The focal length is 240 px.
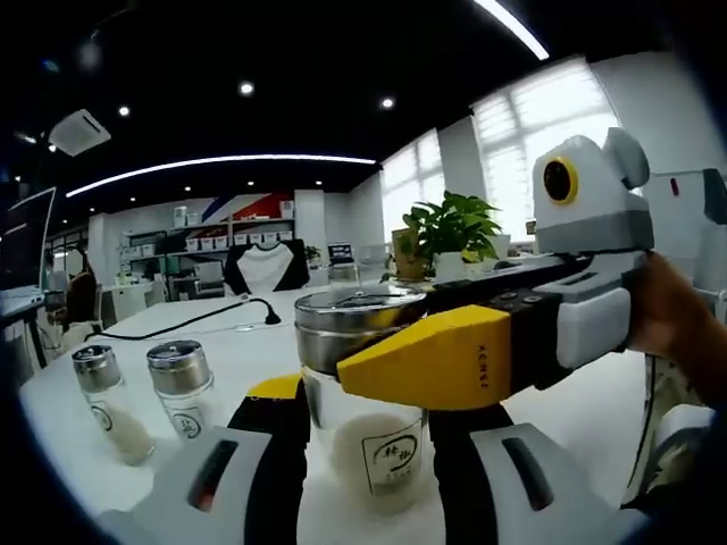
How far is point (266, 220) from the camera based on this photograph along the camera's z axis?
15.464 ft

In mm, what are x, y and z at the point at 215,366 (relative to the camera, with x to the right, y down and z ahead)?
(-223, 136, 269)

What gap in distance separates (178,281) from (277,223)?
8.261ft

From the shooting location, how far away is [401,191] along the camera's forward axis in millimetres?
3848

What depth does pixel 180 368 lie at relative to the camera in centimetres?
9.8

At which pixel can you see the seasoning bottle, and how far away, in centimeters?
[381, 452], 7.8 centimeters

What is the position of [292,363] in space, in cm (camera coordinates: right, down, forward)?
(-10.7, 12.6, 29.5)

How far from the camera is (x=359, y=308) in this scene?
0.08 m

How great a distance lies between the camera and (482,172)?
233.8cm

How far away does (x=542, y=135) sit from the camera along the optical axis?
1600 millimetres

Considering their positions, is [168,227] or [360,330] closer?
[360,330]

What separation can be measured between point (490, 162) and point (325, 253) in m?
3.90

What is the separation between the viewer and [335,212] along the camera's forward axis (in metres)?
5.56

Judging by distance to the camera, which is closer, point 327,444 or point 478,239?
point 327,444

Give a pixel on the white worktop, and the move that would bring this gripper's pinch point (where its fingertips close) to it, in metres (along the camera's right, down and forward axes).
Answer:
[244,341], offset (-0.229, 0.078, 0.257)

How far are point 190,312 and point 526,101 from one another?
308.0 cm

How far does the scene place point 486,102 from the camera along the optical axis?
2.06 metres

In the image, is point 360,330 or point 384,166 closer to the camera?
point 360,330

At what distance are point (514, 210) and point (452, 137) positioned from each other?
1294mm
